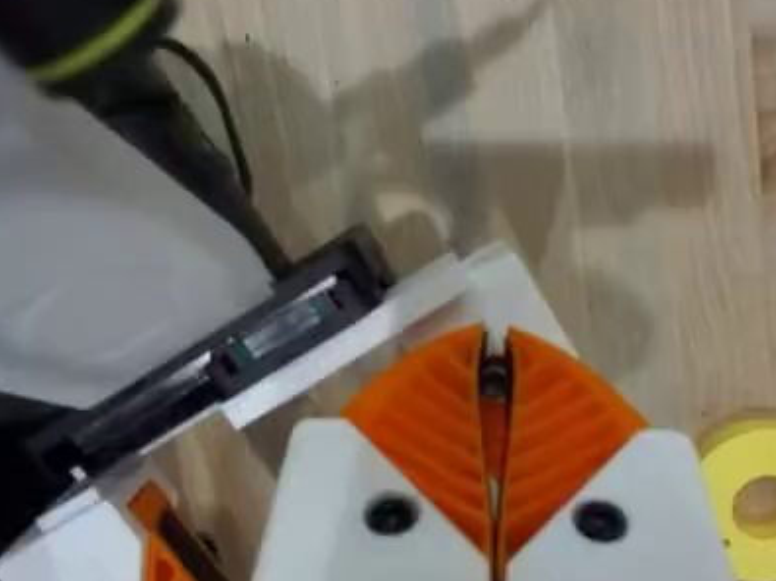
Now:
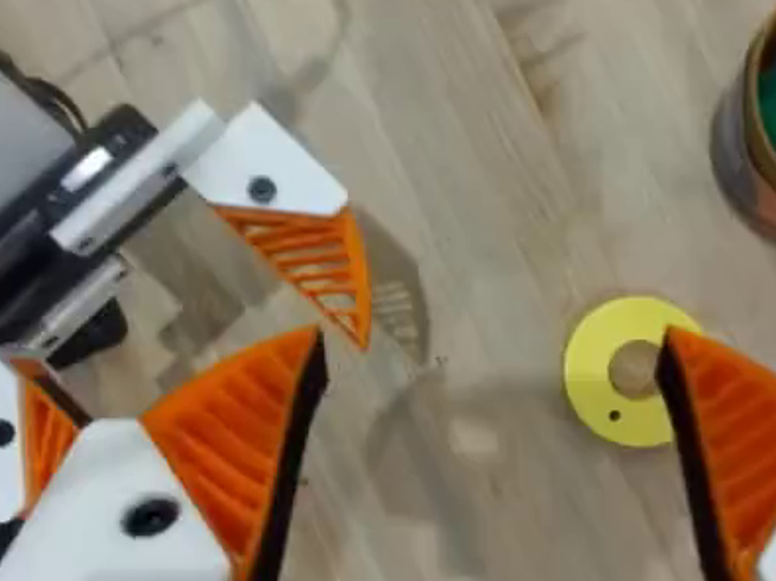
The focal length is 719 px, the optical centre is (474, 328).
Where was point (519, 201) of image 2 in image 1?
[699, 278]
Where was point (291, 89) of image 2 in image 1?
[466, 56]
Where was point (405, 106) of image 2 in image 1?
[603, 122]
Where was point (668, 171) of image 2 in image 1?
out of view
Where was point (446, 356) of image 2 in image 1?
hidden
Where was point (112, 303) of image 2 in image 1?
hidden
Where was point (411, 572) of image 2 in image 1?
out of view
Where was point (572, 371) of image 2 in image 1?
hidden
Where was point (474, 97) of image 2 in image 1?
[690, 135]
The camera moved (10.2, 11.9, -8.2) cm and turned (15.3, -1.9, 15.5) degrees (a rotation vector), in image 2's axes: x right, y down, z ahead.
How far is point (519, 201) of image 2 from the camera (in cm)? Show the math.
Same point in image 1: (699, 278)
Lens distortion: small
Corrected for the turn = (699, 278) rotated by (-15.3, 1.9, -15.5) degrees = (731, 407)
Parallax in x = 731 - 519 = 212 px
Pixels from centre = 731 - 474 = 257 px
Depth = (focal length · move right - pixels from centre · move ahead) / parallax = (719 · 10.2 - 257 · (-8.2)) / 212 = (7333.8 - (-2107.4)) / 212 = 9441.2 / 212 = 44.5 cm
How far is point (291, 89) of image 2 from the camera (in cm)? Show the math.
Same point in image 1: (466, 56)
Lens distortion: small
Corrected for the turn = (466, 56) rotated by (-15.3, 1.9, -15.5) degrees = (446, 266)
Parallax in y = 266 - 89 = 177 px
Pixels from centre = 266 - 328 = -62 px
Depth = (focal length · move down - pixels from centre · move ahead) / parallax = (719 · 11.9 - (-62) · (-8.2)) / 177 = (8556.1 - 508.4) / 177 = 8047.7 / 177 = 45.5 cm
